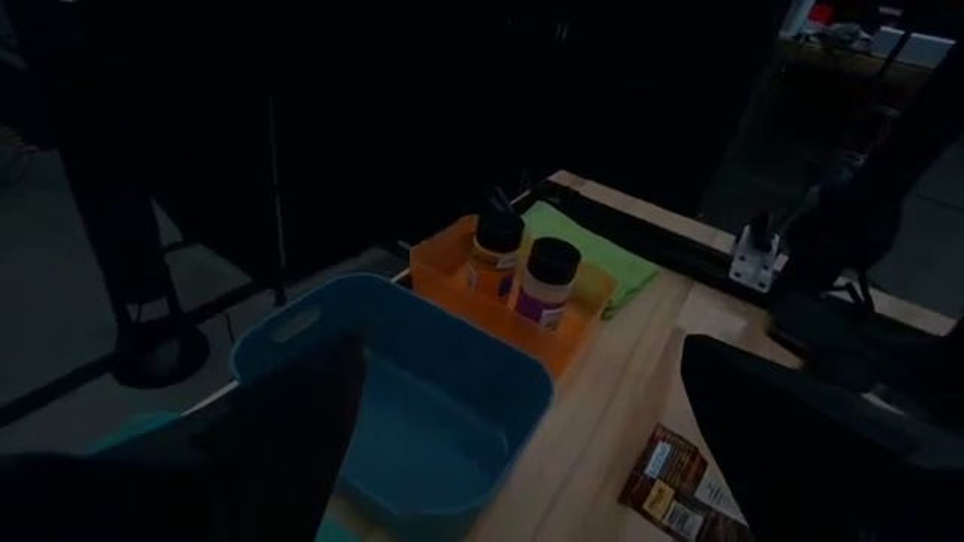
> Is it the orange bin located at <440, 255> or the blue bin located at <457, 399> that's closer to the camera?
The blue bin.
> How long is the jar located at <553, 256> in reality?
Around 0.078 m.
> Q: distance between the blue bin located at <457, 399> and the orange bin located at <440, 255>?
Around 0.166 m.
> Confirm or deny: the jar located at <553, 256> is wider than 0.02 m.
Yep.
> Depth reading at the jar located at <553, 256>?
Around 0.435 m.
